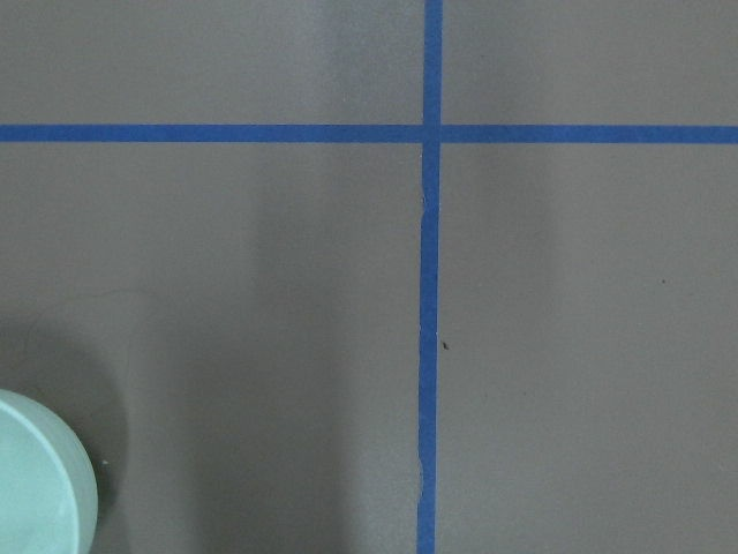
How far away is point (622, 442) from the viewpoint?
0.30m

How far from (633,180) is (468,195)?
92mm

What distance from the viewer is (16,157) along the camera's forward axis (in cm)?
30.6

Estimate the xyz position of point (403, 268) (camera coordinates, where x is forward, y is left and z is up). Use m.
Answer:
(0.301, -0.019, 0.004)

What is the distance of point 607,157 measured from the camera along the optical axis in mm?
298

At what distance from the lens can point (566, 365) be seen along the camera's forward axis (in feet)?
0.98

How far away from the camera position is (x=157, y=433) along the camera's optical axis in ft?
1.00

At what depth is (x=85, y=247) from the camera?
305 mm

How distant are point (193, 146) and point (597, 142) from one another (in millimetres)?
229

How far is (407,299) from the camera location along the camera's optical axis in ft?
0.99

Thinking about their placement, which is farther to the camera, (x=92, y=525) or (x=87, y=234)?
(x=87, y=234)

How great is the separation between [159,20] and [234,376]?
209mm

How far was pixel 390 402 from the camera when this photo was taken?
30.2 cm

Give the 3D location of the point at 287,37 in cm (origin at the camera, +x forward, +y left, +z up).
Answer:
(30.2, 4.6, 13.5)

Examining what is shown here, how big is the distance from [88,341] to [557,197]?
0.28 metres

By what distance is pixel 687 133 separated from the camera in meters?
0.30

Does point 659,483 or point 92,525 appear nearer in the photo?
point 92,525

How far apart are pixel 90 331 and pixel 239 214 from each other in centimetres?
10.9

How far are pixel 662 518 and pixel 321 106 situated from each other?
302 mm

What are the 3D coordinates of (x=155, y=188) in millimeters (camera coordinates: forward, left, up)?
(304, 122, 49)

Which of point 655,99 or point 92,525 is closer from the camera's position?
point 92,525
